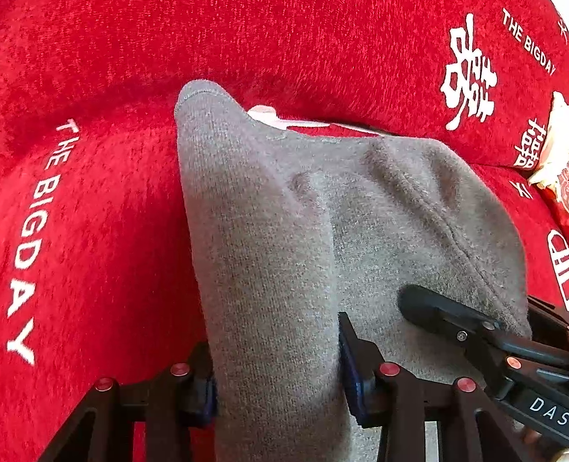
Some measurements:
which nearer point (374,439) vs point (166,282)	point (374,439)
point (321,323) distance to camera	92 mm
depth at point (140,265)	164 mm
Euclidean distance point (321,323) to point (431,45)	363 mm
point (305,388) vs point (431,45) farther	point (431,45)
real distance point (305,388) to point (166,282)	122 mm
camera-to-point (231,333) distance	80 mm
